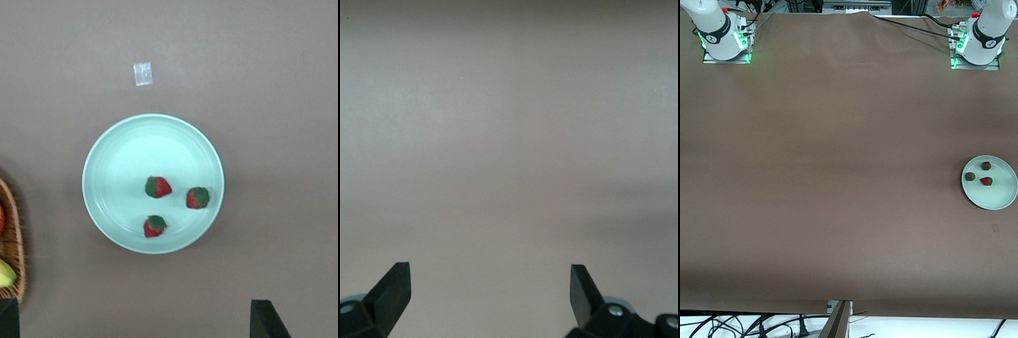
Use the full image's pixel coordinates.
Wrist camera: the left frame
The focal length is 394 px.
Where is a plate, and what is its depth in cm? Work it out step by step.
Position in the image: (127, 149)
Edges: (82, 183), (224, 183)
Span in the image = 224 - 82 = 142 px
Actual span ~ 19.8 cm
Distance = focal length * actual span / span in the image = 394 * 19.8 / 142 = 54.9 cm
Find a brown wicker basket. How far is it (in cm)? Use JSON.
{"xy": [9, 205], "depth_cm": 54.8}
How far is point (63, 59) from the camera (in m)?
0.550
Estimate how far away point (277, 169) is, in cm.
56.8
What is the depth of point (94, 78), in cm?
55.3
